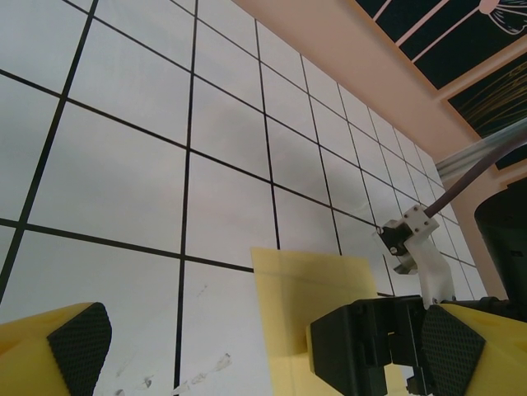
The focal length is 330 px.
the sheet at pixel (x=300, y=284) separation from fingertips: 22.2 cm
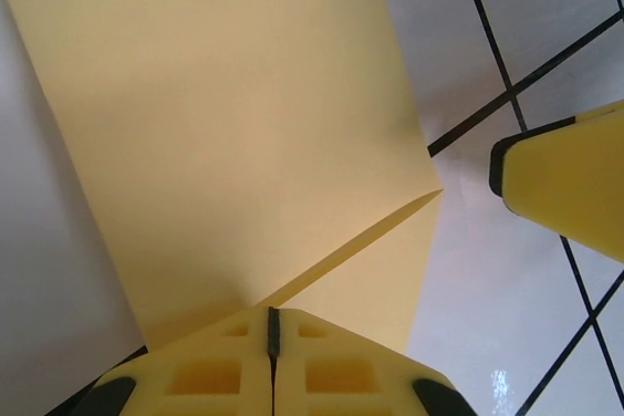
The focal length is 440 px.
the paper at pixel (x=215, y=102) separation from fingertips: 5.4 cm
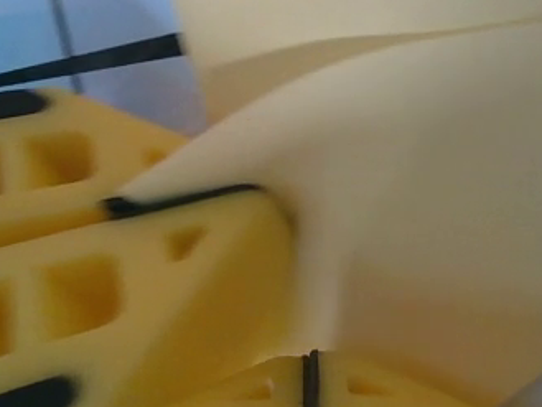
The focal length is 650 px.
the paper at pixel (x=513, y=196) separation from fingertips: 4.3 cm
